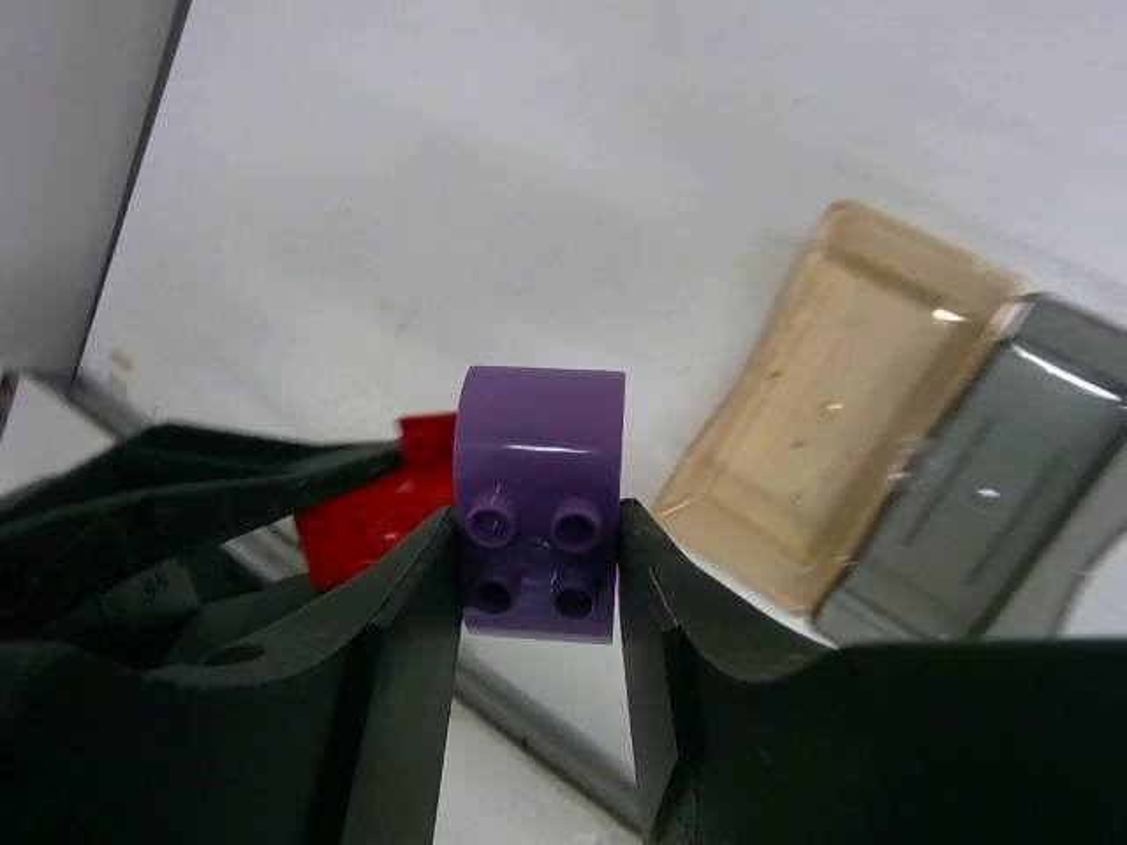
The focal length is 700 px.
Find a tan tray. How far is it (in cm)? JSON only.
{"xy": [886, 321], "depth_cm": 33.5}
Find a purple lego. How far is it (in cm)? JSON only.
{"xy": [537, 435], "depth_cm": 12.9}
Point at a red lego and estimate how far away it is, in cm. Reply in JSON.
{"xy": [354, 529], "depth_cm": 21.3}
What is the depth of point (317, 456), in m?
0.214
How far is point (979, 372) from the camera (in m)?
0.321
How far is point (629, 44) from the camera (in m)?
0.380
